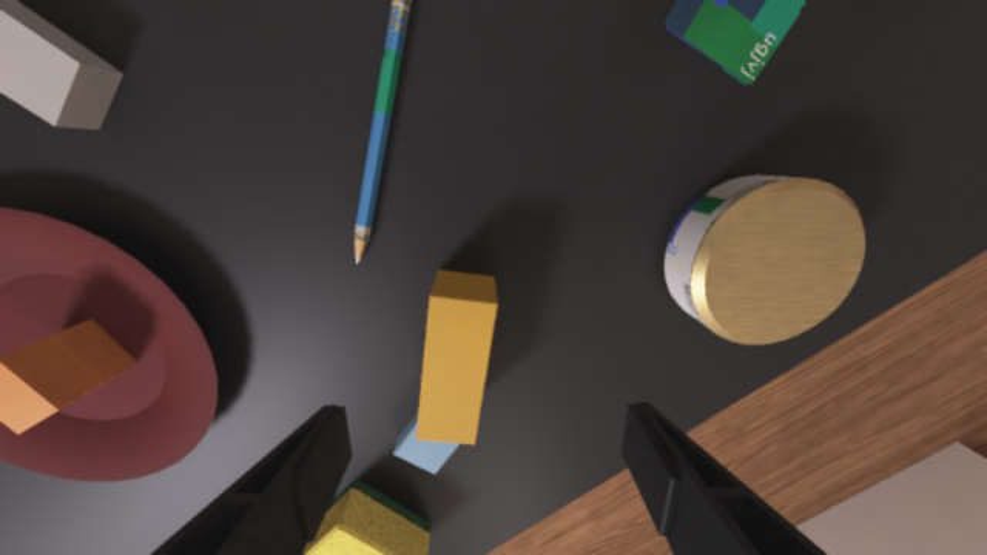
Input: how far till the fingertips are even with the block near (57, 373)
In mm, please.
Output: 78 mm
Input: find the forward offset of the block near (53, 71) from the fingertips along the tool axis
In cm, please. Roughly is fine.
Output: 9 cm
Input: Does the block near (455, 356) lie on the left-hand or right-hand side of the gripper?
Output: Left
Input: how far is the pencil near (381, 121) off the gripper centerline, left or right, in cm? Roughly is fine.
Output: Left by 5 cm
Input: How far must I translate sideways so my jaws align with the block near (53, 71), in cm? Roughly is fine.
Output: Left by 18 cm
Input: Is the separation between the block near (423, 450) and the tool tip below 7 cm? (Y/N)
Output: N
